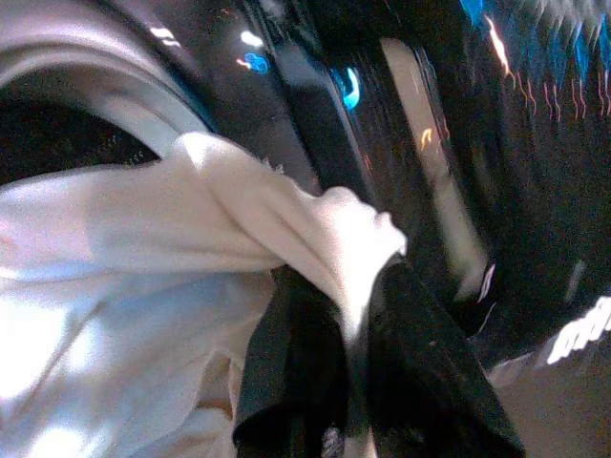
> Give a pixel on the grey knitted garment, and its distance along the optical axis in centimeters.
This image doesn't seem to have a grey knitted garment in it.
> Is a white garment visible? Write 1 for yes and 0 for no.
1
